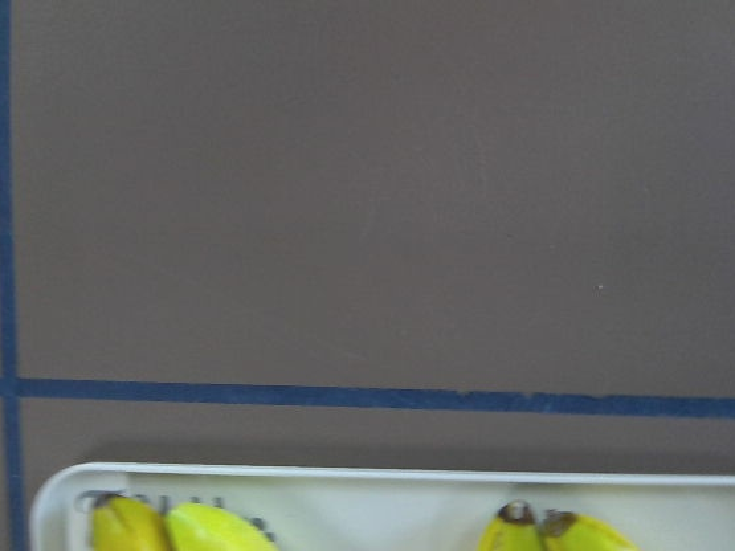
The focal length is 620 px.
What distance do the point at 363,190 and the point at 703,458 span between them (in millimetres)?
213

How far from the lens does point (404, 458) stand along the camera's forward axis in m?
0.311

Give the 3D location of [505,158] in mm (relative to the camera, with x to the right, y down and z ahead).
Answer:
(68, -58, 307)

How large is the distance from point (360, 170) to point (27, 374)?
0.211 meters

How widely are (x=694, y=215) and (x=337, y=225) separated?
6.89 inches

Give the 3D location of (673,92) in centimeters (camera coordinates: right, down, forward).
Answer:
(14.8, -8.9, 29.9)

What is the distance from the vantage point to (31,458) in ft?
1.088

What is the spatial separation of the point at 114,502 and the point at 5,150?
19.4cm

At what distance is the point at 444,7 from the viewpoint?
309mm

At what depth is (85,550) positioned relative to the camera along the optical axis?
0.315m

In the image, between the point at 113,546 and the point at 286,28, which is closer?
the point at 113,546

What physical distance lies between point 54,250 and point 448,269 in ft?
0.684

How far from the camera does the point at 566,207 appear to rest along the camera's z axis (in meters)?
0.304

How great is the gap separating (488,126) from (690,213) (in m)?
0.107

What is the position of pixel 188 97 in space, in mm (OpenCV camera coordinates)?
(-93, -92, 322)

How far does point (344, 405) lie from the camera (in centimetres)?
31.5

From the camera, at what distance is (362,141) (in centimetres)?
31.4

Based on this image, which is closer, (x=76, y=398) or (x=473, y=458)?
(x=473, y=458)

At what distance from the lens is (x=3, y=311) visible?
33.3 centimetres

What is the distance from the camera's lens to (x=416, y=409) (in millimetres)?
311

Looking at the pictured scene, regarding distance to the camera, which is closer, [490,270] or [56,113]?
[490,270]
